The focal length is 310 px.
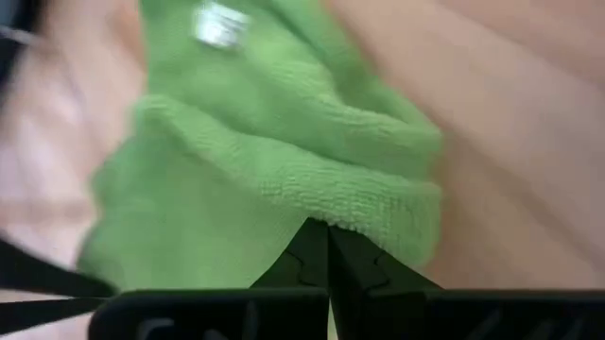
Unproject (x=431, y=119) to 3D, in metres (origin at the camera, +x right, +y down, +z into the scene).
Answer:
(0.048, -0.020, 0.111)

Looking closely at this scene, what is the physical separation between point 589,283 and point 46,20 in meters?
0.43

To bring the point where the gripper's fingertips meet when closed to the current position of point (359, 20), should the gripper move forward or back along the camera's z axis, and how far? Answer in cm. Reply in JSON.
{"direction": "forward", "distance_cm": 1.9}

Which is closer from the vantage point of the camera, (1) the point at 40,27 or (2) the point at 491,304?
(2) the point at 491,304

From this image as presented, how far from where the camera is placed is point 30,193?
294mm

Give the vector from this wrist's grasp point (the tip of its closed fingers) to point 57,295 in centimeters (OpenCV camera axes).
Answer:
(-13.4, 4.4, 4.4)

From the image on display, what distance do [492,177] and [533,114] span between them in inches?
0.91

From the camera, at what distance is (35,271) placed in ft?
0.49

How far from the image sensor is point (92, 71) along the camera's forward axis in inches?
9.62

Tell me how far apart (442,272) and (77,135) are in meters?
0.28

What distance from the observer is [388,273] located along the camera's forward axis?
0.06 m

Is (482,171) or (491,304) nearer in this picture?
(491,304)

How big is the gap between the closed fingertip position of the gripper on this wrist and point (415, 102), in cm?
5.6

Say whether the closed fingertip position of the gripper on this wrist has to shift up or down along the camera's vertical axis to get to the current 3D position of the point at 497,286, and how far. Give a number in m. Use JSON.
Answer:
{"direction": "down", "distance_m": 0.018}

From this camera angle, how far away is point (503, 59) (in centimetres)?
10.1

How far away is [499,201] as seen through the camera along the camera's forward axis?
0.10 metres

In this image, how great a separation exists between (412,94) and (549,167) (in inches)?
1.96

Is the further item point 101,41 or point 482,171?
point 101,41

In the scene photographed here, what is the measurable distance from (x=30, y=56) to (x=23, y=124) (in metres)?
0.07

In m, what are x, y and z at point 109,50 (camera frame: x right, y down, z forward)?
(-0.147, -0.094, 0.232)

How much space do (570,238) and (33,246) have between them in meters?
0.39

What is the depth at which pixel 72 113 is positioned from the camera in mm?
258

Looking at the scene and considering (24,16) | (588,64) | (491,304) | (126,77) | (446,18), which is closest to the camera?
(491,304)

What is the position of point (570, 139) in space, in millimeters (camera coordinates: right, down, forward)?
(82, -10, 91)

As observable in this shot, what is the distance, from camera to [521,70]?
0.324 ft

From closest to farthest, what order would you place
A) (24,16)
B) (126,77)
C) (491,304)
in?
(491,304), (126,77), (24,16)

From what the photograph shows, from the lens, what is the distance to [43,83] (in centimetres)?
29.4
